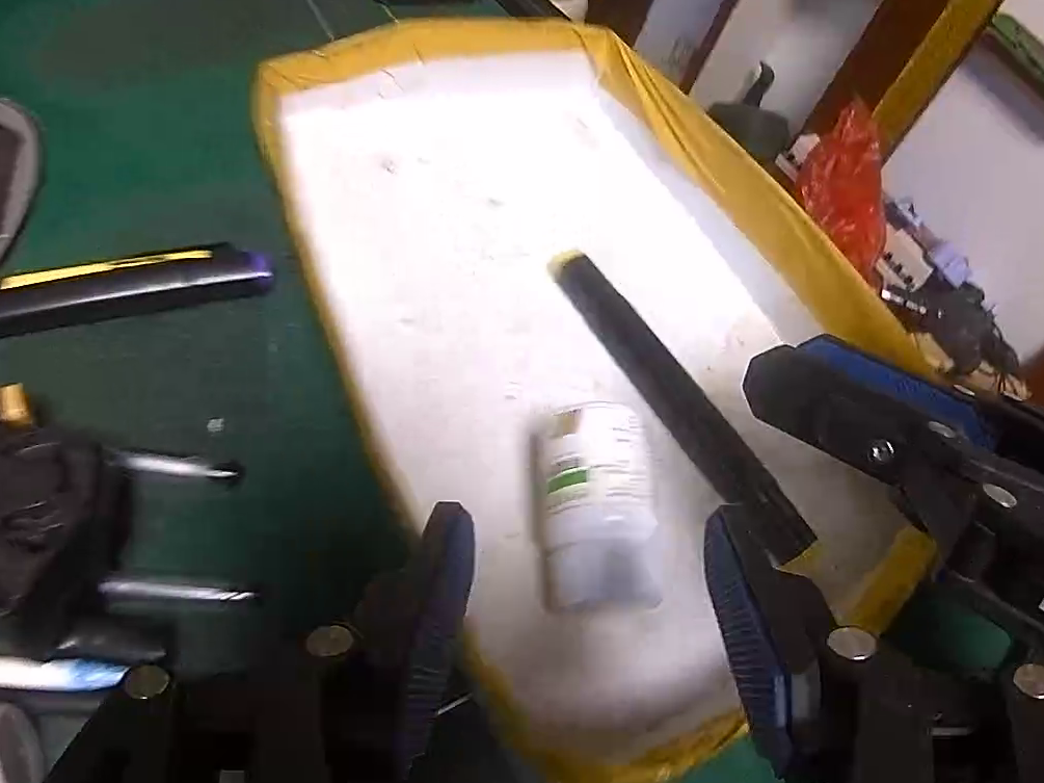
Question: How long do you think the white bottle at (593, 458) is? No need to be exact. Tell me briefly.
Answer: The longest visible dimension of the white bottle at (593, 458) is 58 millimetres.

Question: How wide does the hand have to open to take the white bottle at (593, 458)? No need to be exact. Tell me briefly.
Answer: The true width of the white bottle at (593, 458) is 30 millimetres.

